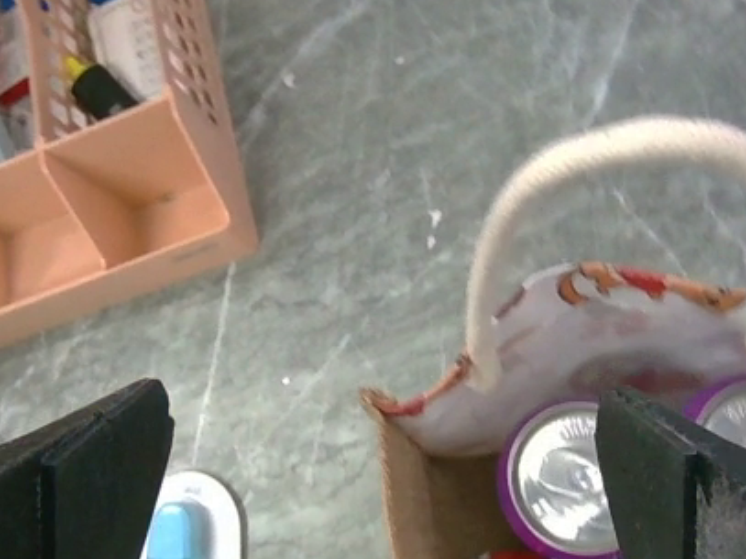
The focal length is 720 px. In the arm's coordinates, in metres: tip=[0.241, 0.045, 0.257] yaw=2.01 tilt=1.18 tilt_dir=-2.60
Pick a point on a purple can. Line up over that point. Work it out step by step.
Purple can: pixel (552, 495)
Where the gripper would land: (492, 455)
Gap right in the picture ≈ 0.022 m
Gap up in the picture ≈ -0.016 m
Picture right, in the arm's axes = (cos(yaw), sin(yaw)) = (cos(2.01), sin(2.01)) = (-0.425, 0.905)
Picture up, in the arm's axes = (-sin(yaw), cos(yaw)) = (-0.905, -0.425)
Move = gap right · picture right + gap up · picture up = 0.022 · (-0.425, 0.905) + (-0.016) · (-0.905, -0.425) = (0.005, 0.027) m
Goal = tip + move = (0.241, 0.045) + (0.005, 0.027) = (0.246, 0.072) m
Length of the move = √(0.005² + 0.027²) = 0.027 m
Lined up to begin with (within 0.02 m)? 0.027 ≥ 0.02, so no
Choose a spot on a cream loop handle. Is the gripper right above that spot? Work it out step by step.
Cream loop handle: pixel (655, 142)
Where the gripper would land: (492, 455)
Gap right in the picture ≈ 0.056 m
Gap up in the picture ≈ 0.052 m
Picture right, in the arm's axes = (cos(yaw), sin(yaw)) = (cos(2.01), sin(2.01)) = (-0.425, 0.905)
Picture up, in the arm's axes = (-sin(yaw), cos(yaw)) = (-0.905, -0.425)
Move = gap right · picture right + gap up · picture up = 0.056 · (-0.425, 0.905) + 0.052 · (-0.905, -0.425) = (-0.071, 0.029) m
Goal = tip + move = (0.241, 0.045) + (-0.071, 0.029) = (0.170, 0.074) m
Length of the move = √((-0.071)² + 0.029²) = 0.077 m
Lined up (within 0.02 m)? 0.077 ≥ 0.02, so no
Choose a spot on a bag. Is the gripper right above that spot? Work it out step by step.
Bag: pixel (589, 327)
Where the gripper would land: (492, 455)
Gap right in the picture ≈ 0.040 m
Gap up in the picture ≈ 0.052 m
Picture right, in the arm's axes = (cos(yaw), sin(yaw)) = (cos(2.01), sin(2.01)) = (-0.425, 0.905)
Picture up, in the arm's axes = (-sin(yaw), cos(yaw)) = (-0.905, -0.425)
Move = gap right · picture right + gap up · picture up = 0.040 · (-0.425, 0.905) + 0.052 · (-0.905, -0.425) = (-0.064, 0.014) m
Goal = tip + move = (0.241, 0.045) + (-0.064, 0.014) = (0.177, 0.059) m
Length of the move = √((-0.064)² + 0.014²) = 0.066 m
Lined up (within 0.02 m)? 0.066 ≥ 0.02, so no
